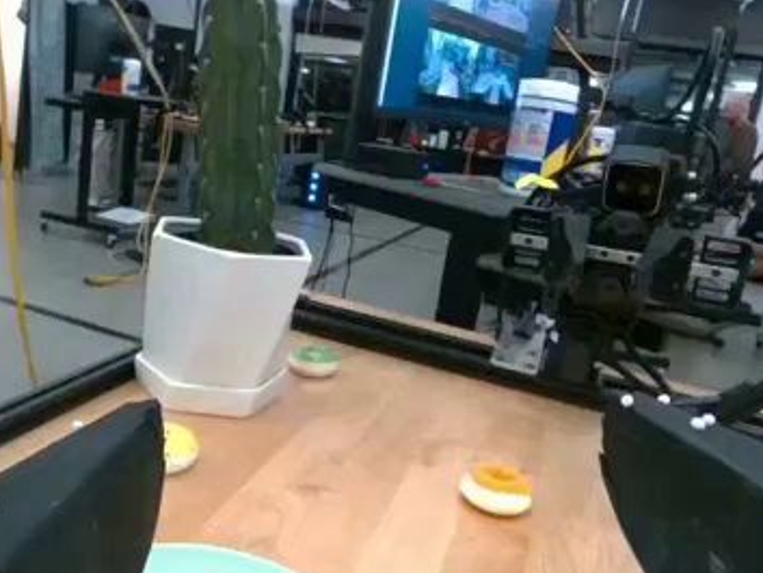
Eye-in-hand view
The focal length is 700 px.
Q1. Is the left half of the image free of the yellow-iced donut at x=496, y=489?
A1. yes

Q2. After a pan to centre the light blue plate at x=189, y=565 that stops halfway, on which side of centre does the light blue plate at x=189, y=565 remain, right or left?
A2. left

